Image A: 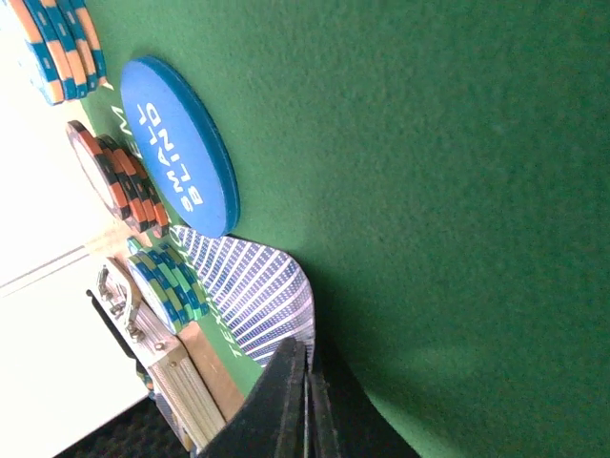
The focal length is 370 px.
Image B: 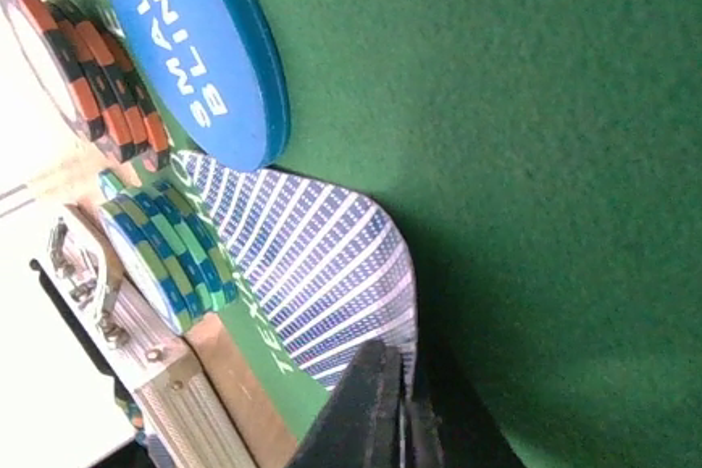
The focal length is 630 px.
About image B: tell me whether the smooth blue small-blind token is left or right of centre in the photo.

Left

